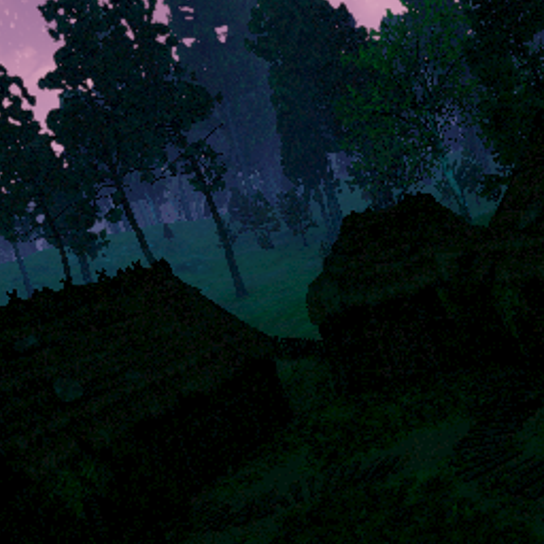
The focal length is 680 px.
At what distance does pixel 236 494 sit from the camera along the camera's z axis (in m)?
20.9

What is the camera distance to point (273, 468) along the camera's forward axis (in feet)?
70.9

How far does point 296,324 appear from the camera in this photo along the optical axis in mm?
52211

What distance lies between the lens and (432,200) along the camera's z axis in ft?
91.1

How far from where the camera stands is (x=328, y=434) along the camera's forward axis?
887 inches

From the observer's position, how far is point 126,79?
259 feet

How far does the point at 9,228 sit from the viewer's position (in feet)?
251

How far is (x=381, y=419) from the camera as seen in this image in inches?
859
